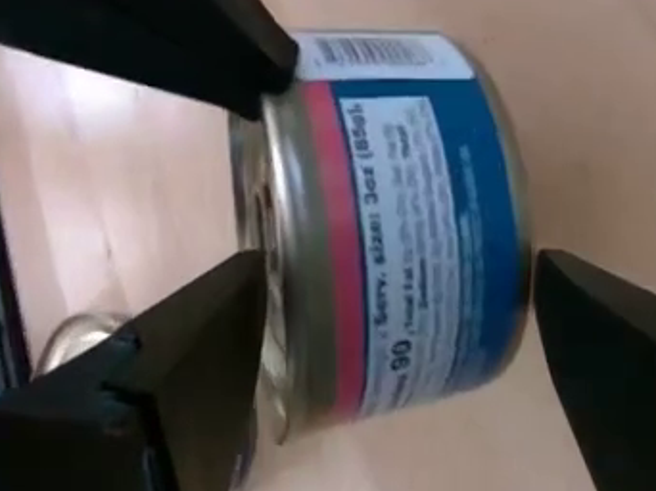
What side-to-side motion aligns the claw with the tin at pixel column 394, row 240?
0.2 cm left
